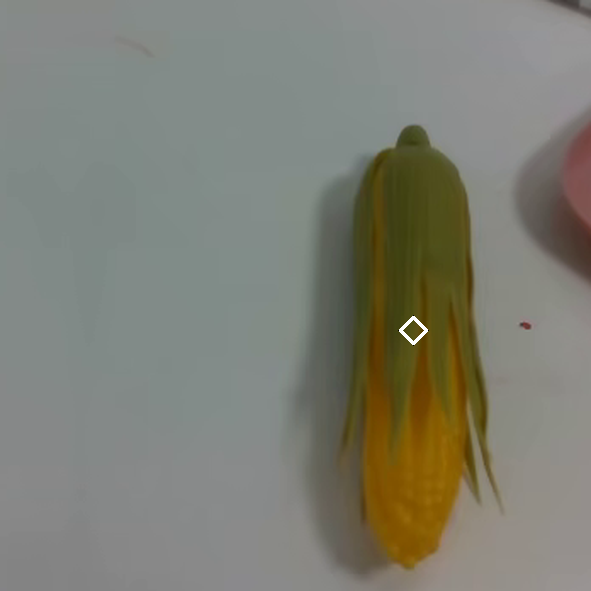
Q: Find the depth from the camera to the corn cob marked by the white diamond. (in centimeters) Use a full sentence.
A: Looking through the camera, the corn cob marked by the white diamond is about 31.7 centimeters away.
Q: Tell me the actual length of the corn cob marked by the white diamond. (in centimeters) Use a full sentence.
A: Measured along its longest side, the corn cob marked by the white diamond is about 17.0 centimeters.
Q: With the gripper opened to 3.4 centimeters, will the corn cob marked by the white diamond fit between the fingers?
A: No
